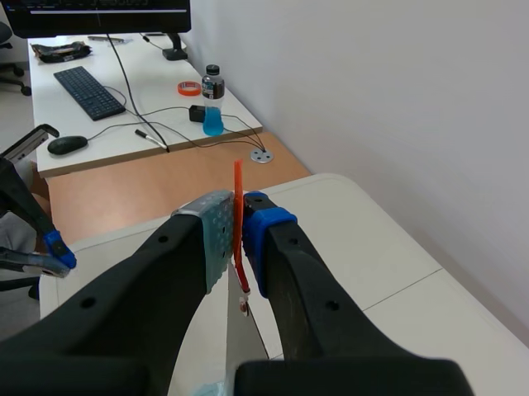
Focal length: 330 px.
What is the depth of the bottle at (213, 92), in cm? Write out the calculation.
Real size ≈ 22.2 cm
Edges: (213, 64), (213, 135)
Size in pixels = 135 - 64 = 71 px
Depth = focal length * real size / size in pixels = 330 * 22.2 / 71 = 103.2 cm
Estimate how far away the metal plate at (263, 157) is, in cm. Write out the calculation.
Real size ≈ 7.3 cm
Edges: (250, 154), (273, 158)
Size in pixels = sqrt((273 - 250)^2 + (158 - 154)^2) = 23 px
Depth = focal length * real size / size in pixels = 330 * 7.3 / 23 = 104.7 cm
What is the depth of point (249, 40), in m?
1.081
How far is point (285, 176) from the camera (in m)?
0.963
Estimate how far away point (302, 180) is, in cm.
62.5
